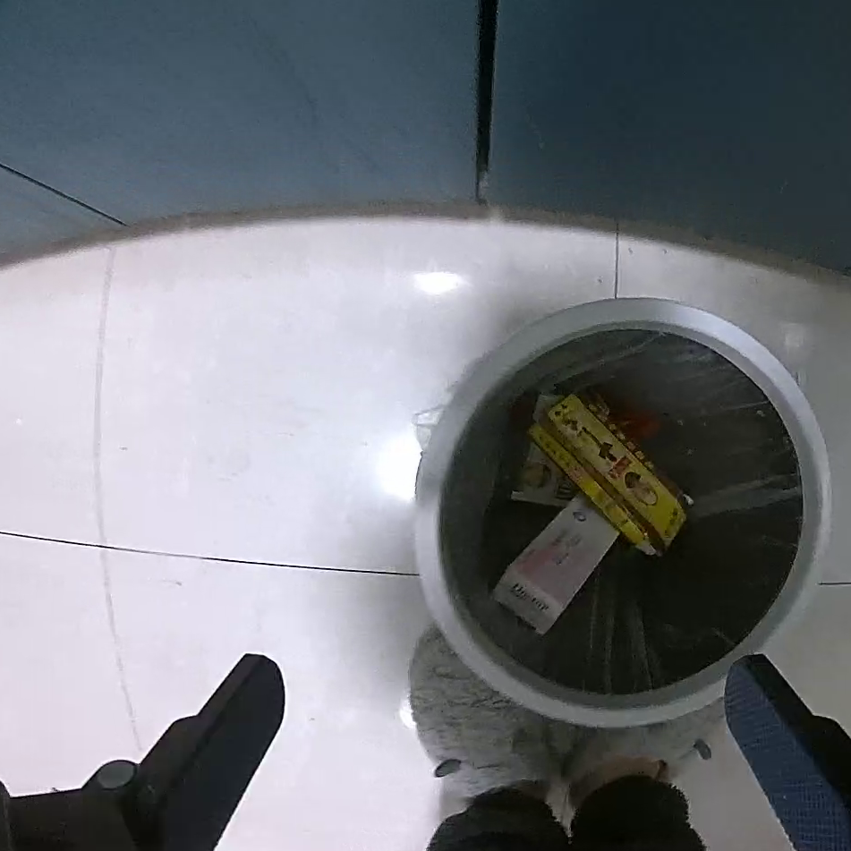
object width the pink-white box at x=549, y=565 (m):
0.047
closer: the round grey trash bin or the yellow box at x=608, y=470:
round grey trash bin
